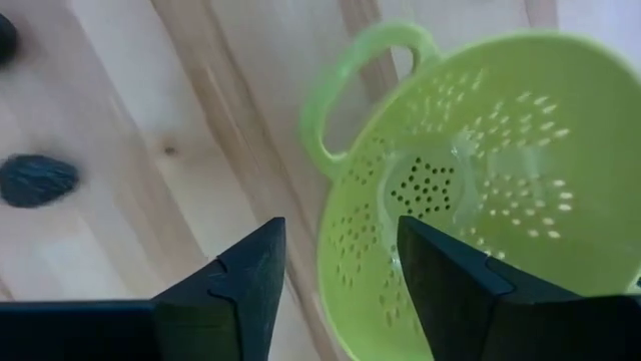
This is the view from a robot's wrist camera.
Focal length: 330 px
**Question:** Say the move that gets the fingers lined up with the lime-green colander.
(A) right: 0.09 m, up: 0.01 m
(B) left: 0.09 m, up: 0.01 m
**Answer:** A

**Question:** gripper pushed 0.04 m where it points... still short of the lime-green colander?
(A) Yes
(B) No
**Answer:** A

